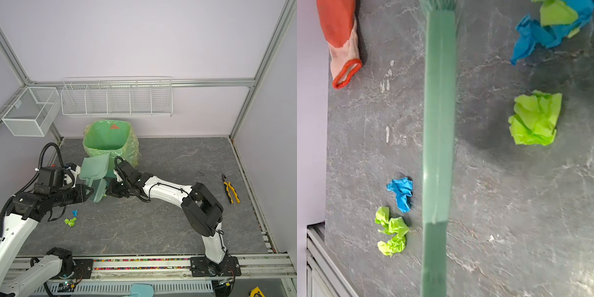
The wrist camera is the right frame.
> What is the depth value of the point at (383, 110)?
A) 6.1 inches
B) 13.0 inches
B)
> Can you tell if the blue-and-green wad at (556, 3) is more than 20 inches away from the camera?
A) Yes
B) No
B)
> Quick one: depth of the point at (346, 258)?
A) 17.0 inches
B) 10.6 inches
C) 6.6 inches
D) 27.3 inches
A)
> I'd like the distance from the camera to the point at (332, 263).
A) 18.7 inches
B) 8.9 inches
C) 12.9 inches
A)
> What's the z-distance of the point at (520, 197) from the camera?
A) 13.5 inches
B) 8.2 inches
B)
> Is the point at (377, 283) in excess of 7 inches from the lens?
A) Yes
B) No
A)
